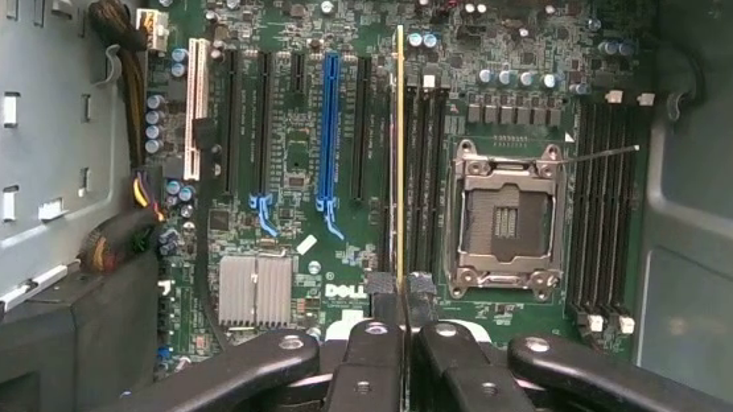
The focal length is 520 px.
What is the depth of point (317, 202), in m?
0.321
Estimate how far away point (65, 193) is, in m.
0.252
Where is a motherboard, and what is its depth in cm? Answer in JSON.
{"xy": [304, 104], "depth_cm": 33.0}
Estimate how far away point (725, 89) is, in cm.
27.8
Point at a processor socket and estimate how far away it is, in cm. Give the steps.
Position in the image: (503, 223)
Edge pixels: (501, 288), (505, 157)
Size in pixels = √((505 − 501)² + (288 − 157)²) = 131 px
Physical size ≈ 8.4 cm
Depth = focal length × physical size / size in pixels = 520 × 8.4 / 131 = 33.3 cm
